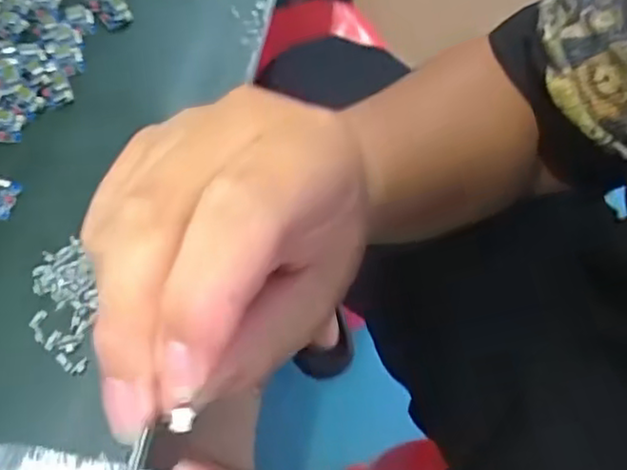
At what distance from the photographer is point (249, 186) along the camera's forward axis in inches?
5.79

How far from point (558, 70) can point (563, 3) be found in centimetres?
4.5

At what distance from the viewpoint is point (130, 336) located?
0.488 feet

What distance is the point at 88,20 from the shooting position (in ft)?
1.705

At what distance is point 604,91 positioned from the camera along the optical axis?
1.217 feet

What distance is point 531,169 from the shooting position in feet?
1.355

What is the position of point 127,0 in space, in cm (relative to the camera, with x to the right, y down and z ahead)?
(-15.7, -19.8, 52.6)

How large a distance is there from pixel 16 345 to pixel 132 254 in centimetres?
31.4

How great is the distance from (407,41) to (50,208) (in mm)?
848

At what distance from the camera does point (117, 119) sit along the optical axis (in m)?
0.480

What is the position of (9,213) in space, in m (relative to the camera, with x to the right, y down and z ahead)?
(-0.212, -0.014, 0.425)

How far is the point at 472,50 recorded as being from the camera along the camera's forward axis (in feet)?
1.359

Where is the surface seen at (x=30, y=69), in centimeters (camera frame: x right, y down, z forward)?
(-22.3, -13.1, 47.9)

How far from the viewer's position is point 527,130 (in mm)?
393

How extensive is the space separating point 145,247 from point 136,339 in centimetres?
2.1

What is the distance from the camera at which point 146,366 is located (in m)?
0.151
